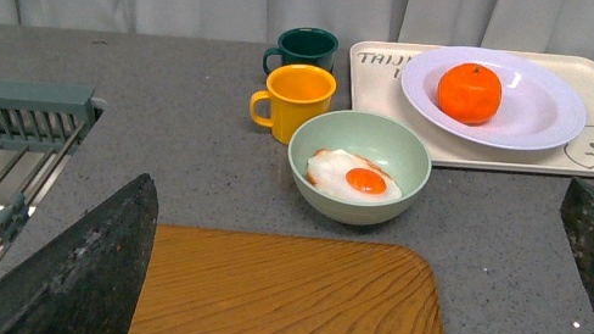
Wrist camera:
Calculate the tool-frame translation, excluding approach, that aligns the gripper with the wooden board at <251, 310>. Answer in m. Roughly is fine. It's 0.05 m left and 0.25 m down in the gripper's frame.
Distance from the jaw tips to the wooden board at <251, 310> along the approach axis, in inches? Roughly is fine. 6 in.
